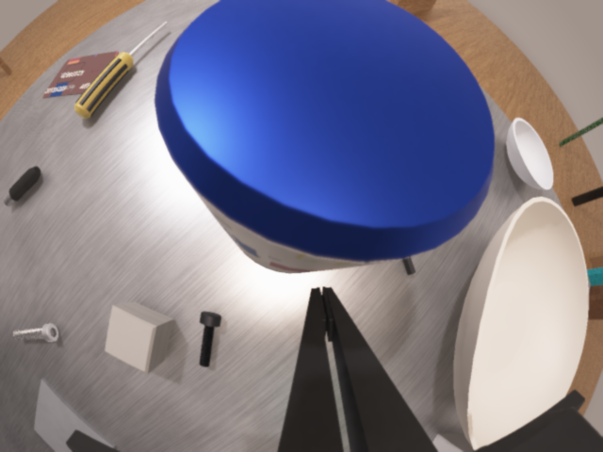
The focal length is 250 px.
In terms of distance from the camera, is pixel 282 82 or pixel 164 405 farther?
pixel 164 405

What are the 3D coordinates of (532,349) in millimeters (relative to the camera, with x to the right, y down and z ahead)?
(217, 116, 141)

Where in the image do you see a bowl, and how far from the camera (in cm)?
[521, 324], 15.0 cm

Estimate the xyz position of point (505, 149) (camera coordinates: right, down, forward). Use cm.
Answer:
(21.5, -8.1, 19.2)

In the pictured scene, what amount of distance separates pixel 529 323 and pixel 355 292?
0.622 ft

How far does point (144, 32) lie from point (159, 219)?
8.03 inches

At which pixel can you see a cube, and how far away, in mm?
[138, 335], 92 mm

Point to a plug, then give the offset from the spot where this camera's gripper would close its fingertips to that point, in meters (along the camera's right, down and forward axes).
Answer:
(25, 185), offset (-0.227, -0.070, -0.027)

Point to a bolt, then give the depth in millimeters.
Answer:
(207, 335), 115 millimeters

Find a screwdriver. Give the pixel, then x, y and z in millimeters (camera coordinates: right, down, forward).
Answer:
[108, 79], at (-150, -114, 129)

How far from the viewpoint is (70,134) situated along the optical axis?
0.13m

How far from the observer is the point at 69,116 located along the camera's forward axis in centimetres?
13.2

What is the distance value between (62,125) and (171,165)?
13.1 centimetres

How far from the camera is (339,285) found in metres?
0.14

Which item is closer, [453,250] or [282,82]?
[282,82]

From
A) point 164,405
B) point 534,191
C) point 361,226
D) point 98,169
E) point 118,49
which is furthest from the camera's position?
point 534,191

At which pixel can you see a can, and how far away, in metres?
(325,131), 0.032 metres

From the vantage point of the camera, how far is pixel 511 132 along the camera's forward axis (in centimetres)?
16.9

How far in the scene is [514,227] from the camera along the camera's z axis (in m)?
0.14

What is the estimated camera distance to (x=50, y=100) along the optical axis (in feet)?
0.43

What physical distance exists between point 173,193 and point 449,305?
19.5 cm

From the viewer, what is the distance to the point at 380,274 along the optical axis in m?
0.14

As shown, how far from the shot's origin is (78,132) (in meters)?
0.13
